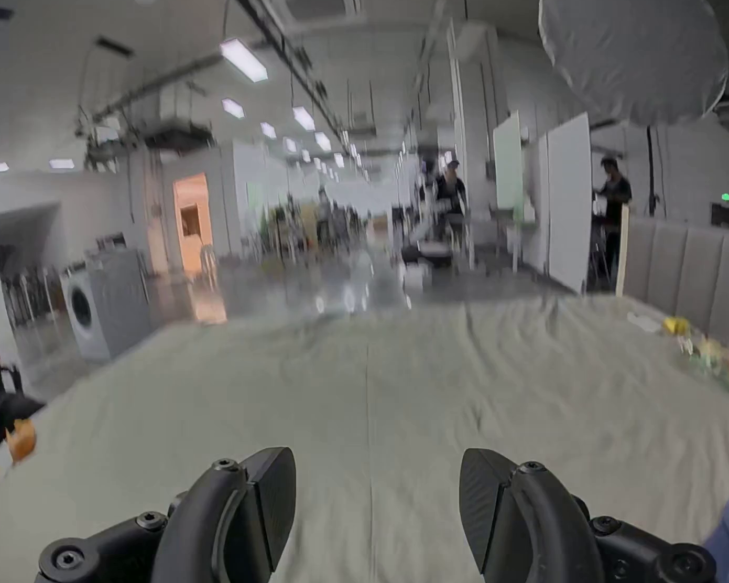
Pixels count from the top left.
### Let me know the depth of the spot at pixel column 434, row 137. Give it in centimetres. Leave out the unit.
664.9

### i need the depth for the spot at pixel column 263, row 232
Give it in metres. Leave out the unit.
6.721

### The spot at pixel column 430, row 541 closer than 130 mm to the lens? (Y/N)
N

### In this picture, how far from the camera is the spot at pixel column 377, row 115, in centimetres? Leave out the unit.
682.3

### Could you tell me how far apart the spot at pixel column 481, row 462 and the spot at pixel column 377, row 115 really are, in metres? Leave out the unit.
8.135

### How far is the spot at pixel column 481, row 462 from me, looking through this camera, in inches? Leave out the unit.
3.5

